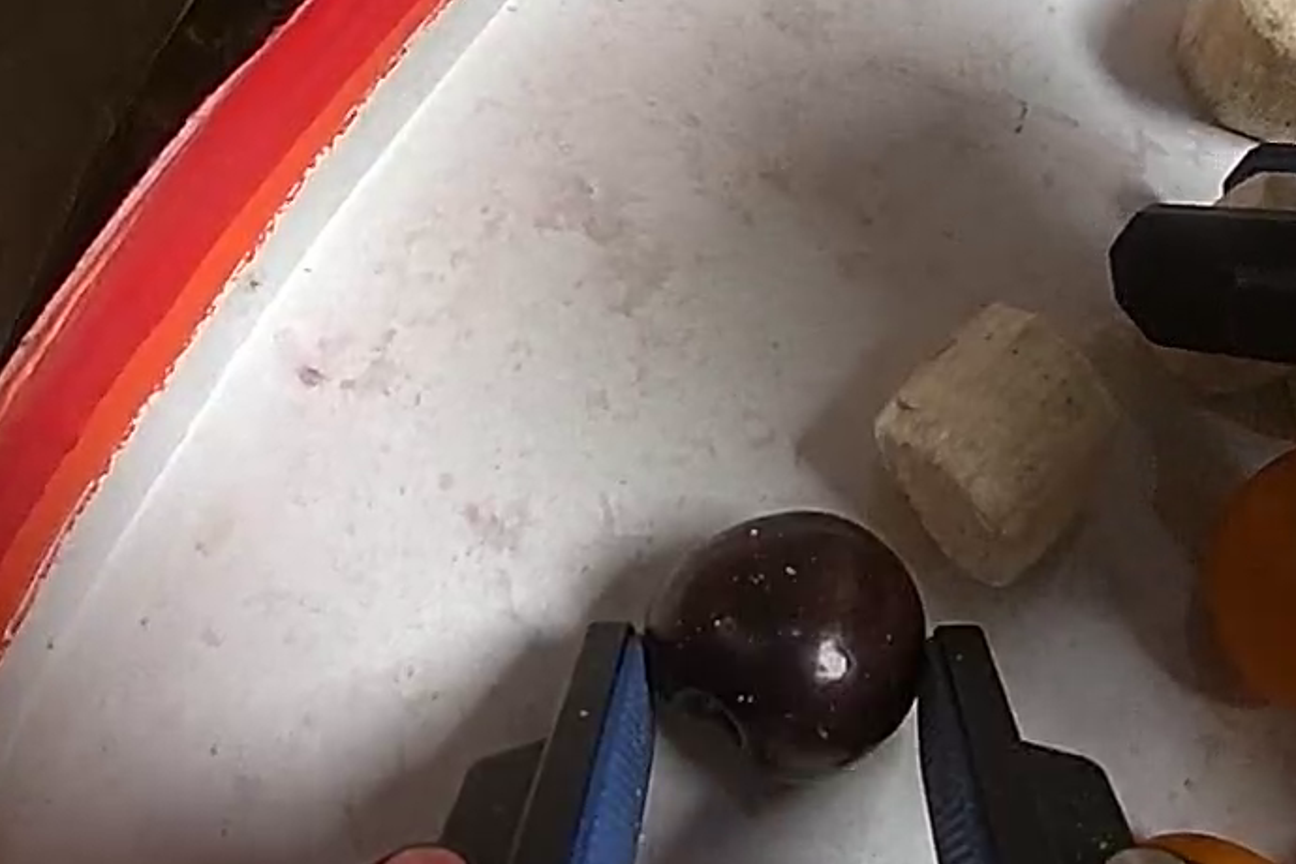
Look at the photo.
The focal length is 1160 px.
> Could you tell me the width of the dark date-looking fruit at (791, 626)?
2.7 cm
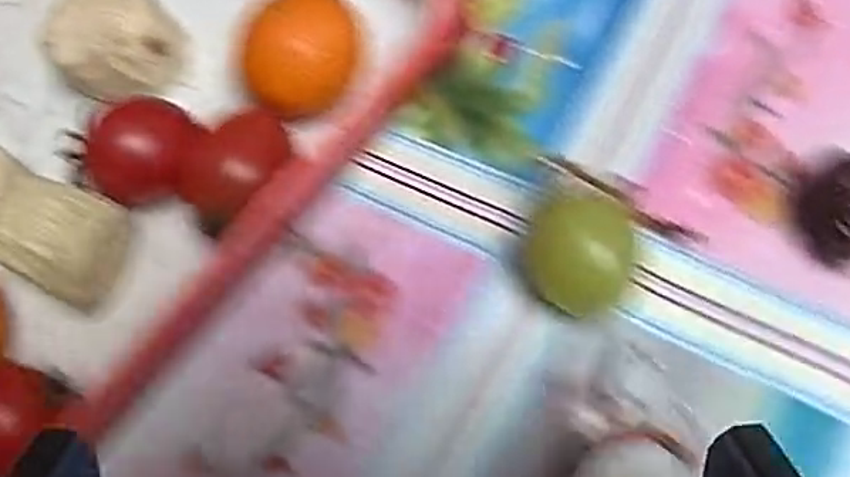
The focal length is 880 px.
> Could you tell me the width of the green tomato at (576, 263)?
2.5 cm
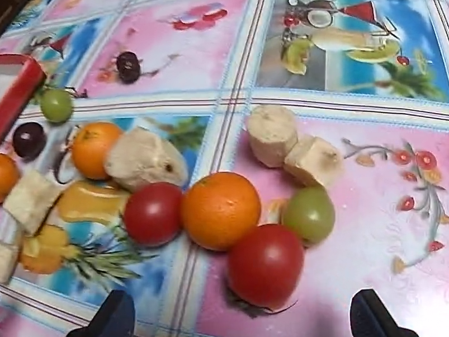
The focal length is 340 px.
> Could you tell me the width of the red tomato at (264, 268)?
2.9 cm
